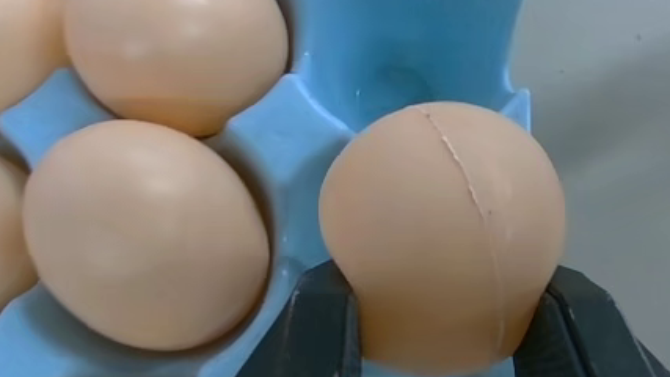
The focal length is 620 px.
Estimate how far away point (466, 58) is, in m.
0.132
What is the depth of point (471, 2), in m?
0.126
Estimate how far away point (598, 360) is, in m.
0.067
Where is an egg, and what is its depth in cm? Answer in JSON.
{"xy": [443, 223], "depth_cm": 7.5}
